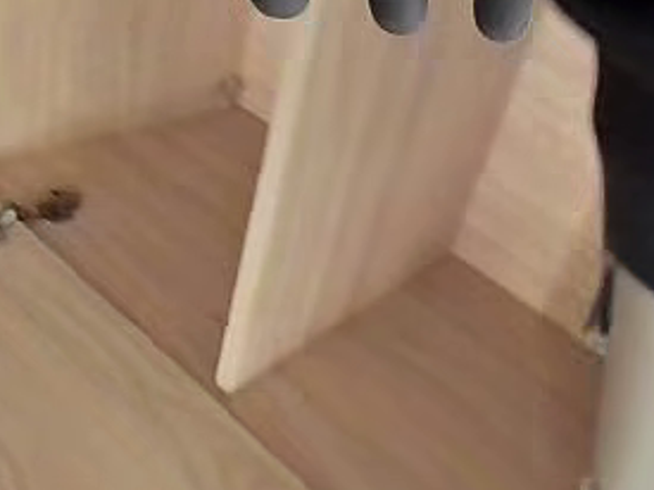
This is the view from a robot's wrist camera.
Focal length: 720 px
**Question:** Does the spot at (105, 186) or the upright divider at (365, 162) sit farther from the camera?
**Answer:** the spot at (105, 186)

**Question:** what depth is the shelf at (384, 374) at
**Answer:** about 0.676 metres

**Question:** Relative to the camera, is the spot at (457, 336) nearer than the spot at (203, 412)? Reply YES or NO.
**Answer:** NO

